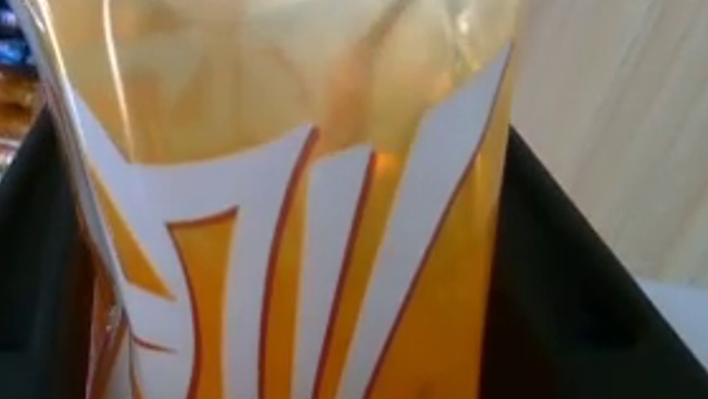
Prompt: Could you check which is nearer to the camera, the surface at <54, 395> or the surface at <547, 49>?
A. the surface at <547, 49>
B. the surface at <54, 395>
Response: B. the surface at <54, 395>

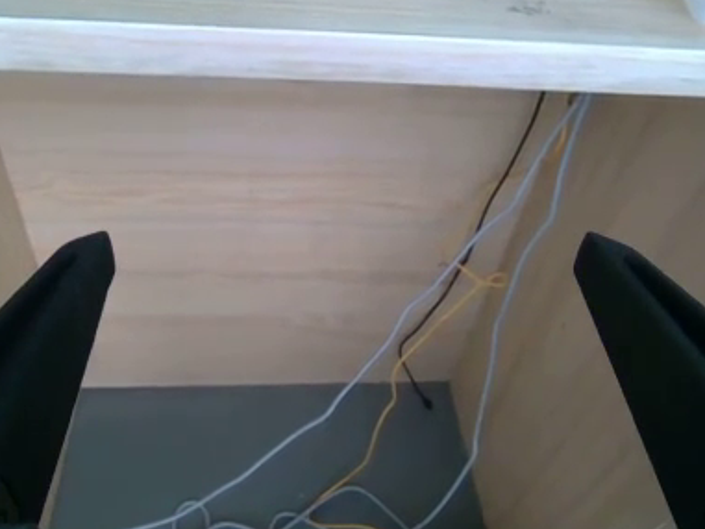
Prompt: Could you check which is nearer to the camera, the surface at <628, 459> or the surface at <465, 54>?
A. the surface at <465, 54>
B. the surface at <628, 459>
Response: A. the surface at <465, 54>

